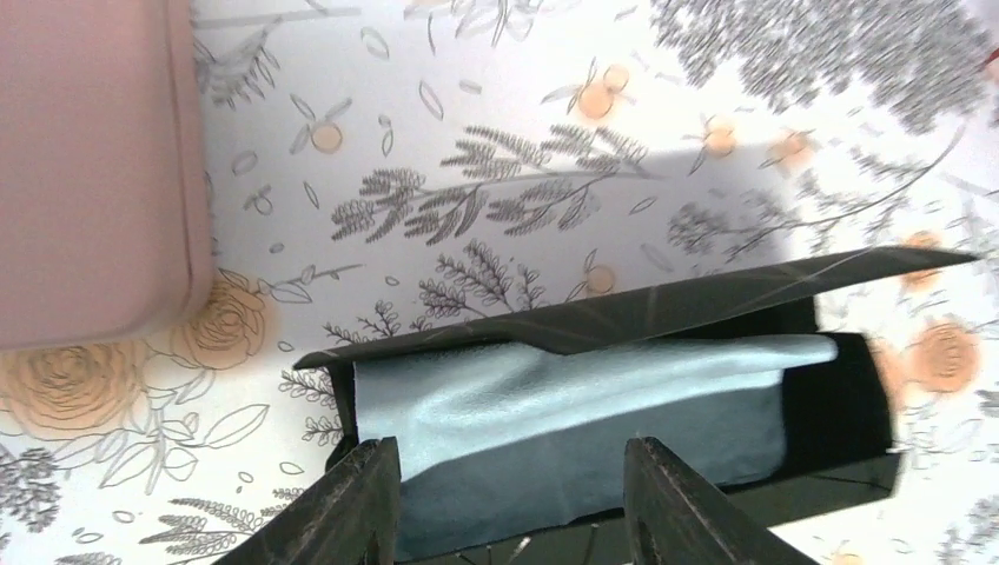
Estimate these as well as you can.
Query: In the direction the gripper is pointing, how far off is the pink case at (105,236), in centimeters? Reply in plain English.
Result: Roughly 3.9 cm ahead of the tips.
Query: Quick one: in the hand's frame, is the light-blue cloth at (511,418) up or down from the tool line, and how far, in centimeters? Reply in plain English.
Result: It's 2.2 cm down in the gripper's frame.
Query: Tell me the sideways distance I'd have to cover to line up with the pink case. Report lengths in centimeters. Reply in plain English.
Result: 9.6 cm left or so.
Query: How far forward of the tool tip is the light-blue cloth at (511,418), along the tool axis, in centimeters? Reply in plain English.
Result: Close to 3.9 cm.
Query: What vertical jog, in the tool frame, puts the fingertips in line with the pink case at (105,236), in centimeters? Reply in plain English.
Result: Move 3.1 cm up.
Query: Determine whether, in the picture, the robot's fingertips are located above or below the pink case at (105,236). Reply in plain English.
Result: The robot's fingertips appear below the pink case at (105,236) in the picture.
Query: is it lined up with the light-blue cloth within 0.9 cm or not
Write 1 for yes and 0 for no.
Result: 0
